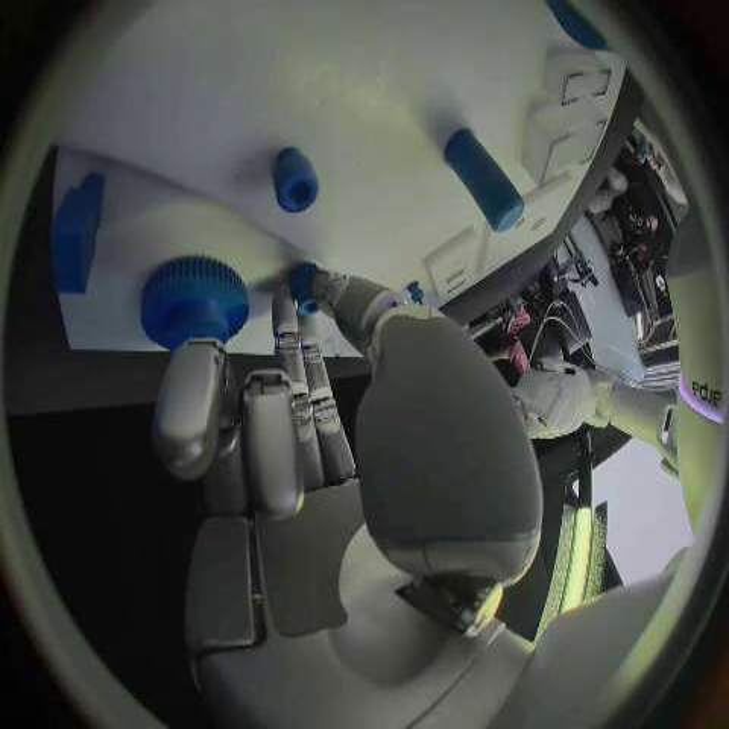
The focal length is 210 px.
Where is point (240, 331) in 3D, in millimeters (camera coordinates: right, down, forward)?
(-93, -21, 146)

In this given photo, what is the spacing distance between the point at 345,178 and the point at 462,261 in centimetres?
16.0

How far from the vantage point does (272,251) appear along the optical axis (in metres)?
0.095

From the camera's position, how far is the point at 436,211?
4.28 inches

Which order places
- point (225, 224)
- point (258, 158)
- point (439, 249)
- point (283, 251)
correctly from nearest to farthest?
1. point (258, 158)
2. point (225, 224)
3. point (283, 251)
4. point (439, 249)

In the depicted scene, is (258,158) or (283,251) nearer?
(258,158)

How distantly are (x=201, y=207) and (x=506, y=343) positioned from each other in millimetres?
1874

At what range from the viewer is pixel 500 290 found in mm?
404

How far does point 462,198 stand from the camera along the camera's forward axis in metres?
0.103

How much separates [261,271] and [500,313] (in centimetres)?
164.0

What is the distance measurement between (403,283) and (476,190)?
13.0 cm

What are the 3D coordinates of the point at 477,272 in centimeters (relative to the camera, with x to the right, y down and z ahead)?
(15.6, -9.8, 23.6)

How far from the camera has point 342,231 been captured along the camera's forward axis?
0.097 m

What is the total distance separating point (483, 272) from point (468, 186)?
9.08 inches

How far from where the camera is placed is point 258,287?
0.378 ft

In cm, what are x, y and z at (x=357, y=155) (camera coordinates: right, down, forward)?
(-0.1, -6.2, 6.2)

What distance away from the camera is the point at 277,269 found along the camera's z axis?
0.109m

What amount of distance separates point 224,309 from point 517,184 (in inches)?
8.45

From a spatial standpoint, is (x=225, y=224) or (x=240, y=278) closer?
(x=225, y=224)

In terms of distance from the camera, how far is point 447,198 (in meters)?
0.099

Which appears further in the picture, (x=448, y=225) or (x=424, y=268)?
(x=424, y=268)

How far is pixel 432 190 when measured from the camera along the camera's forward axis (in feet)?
0.297

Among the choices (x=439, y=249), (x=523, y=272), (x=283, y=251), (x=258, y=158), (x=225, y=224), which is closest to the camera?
(x=258, y=158)
